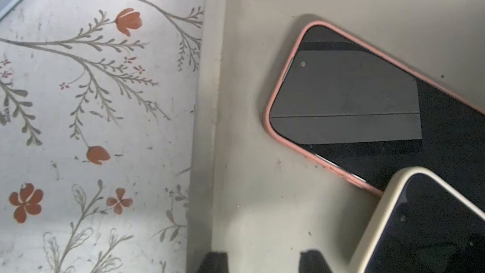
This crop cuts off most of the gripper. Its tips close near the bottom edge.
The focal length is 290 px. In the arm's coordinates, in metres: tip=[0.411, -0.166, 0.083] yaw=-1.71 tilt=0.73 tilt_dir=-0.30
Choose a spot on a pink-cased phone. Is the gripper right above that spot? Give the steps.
Pink-cased phone: pixel (295, 147)
Where the gripper would land: (242, 232)
Error right in the picture ≈ 0.029 m
Error up in the picture ≈ 0.041 m
Picture right, in the arm's axes = (cos(yaw), sin(yaw)) = (cos(-1.71), sin(-1.71)) = (-0.139, -0.990)
Picture up, in the arm's axes = (-sin(yaw), cos(yaw)) = (0.990, -0.139)
Move = error right × picture right + error up × picture up = 0.029 × (-0.139, -0.990) + 0.041 × (0.990, -0.139) = (0.037, -0.034) m
Target = tip + move = (0.411, -0.166) + (0.037, -0.034) = (0.448, -0.200) m
Length of the move = √(0.037² + (-0.034)²) = 0.050 m
Lined up (within 0.02 m)? 0.050 ≥ 0.02, so no
